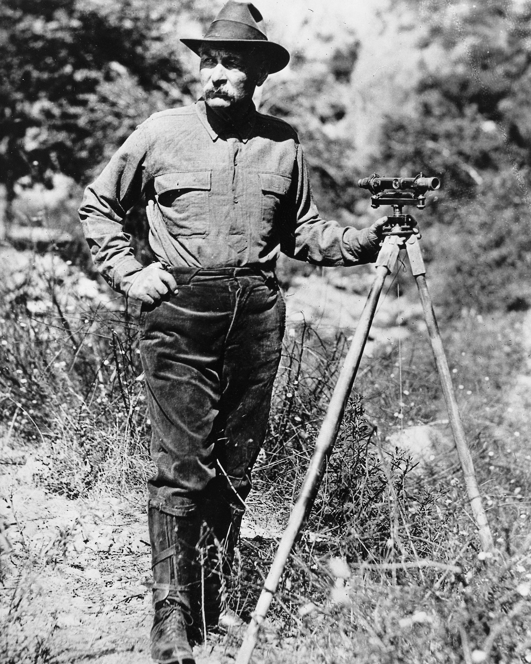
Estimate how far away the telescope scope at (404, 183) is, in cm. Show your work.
Edges: (357, 184), (440, 183)
Physical span ≈ 29.0 cm
Apparent span = √((440 − 357)² + (184 − 183)²) = 83 px
Focal length ≈ 730 px
Distance from the camera = focal length × physical span / apparent span = 730 × 29.0 / 83 = 255.1 cm
